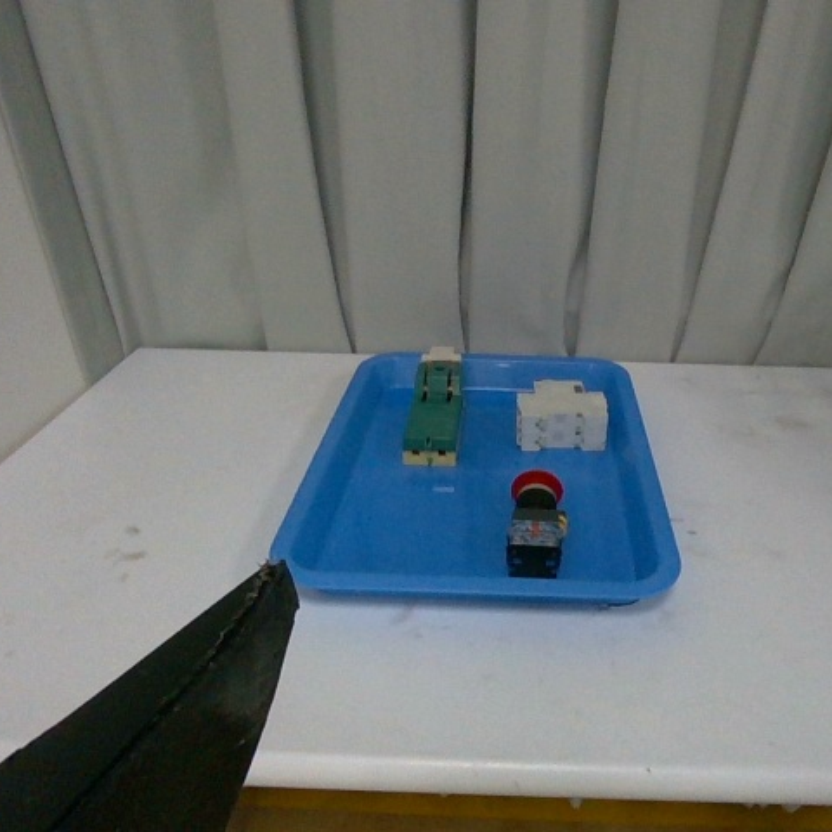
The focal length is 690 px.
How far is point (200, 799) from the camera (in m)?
0.077
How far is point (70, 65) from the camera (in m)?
0.602
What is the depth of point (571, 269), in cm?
69.5
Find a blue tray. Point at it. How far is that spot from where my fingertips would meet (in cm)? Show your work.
Where the fingertips would meet: pixel (560, 571), depth ≈ 10.2 cm
Blue tray: pixel (375, 524), depth ≈ 51.6 cm
Forward = object depth - fingertip depth = 51.6 - 10.2 = 41.4 cm
Right of the fingertips ≈ -10.2 cm
Down from the fingertips ≈ 5.2 cm
Straight-line distance = sqrt(forward^2 + right^2 + down^2) = sqrt(41.4^2 + (-10.2)^2 + 5.2^2) = 43.0 cm
